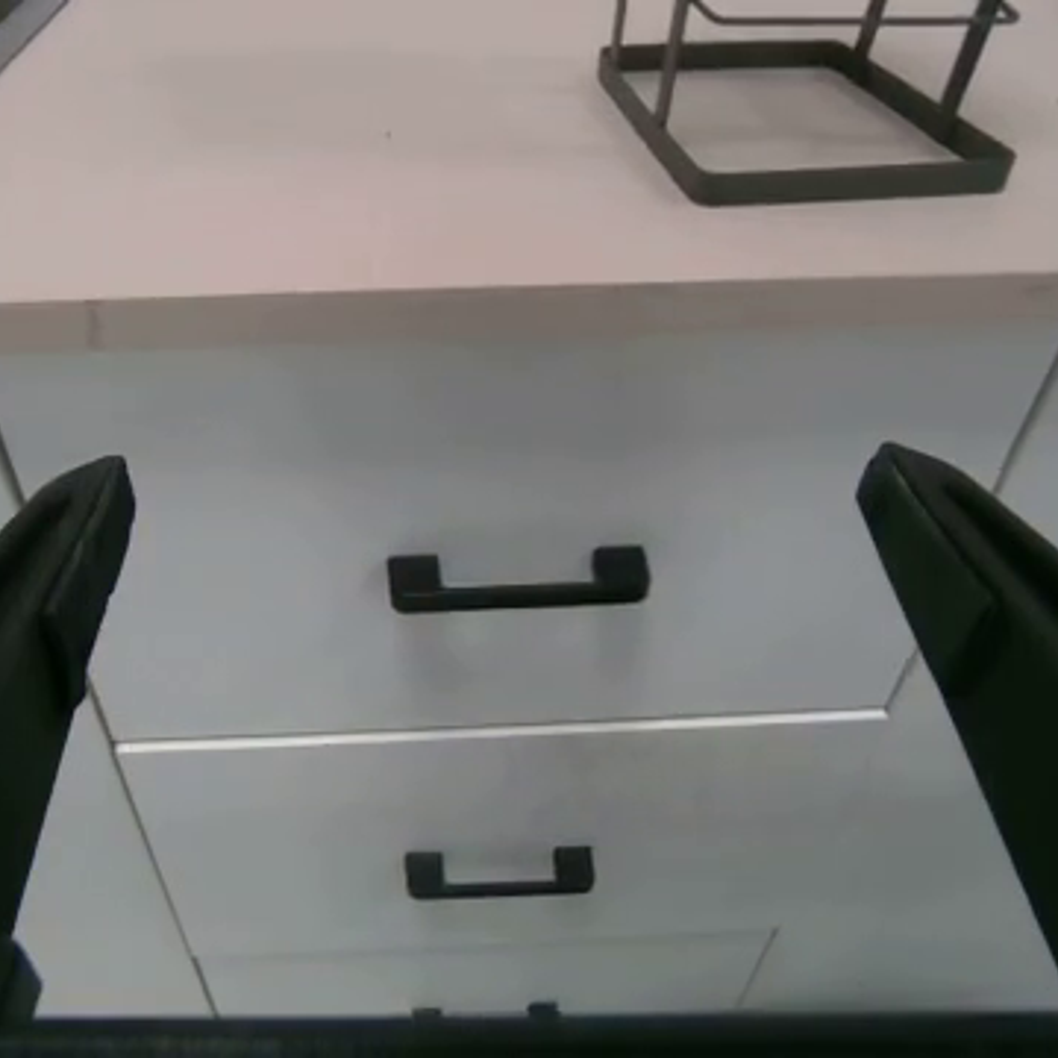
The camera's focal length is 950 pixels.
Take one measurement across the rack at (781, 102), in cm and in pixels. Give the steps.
Real size: about 12.8 cm
Endpoints: (615, 102), (962, 102)
Size in the image = 962 - 615 = 347 px
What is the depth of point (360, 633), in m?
0.391
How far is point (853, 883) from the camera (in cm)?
56.7
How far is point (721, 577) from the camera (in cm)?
38.0
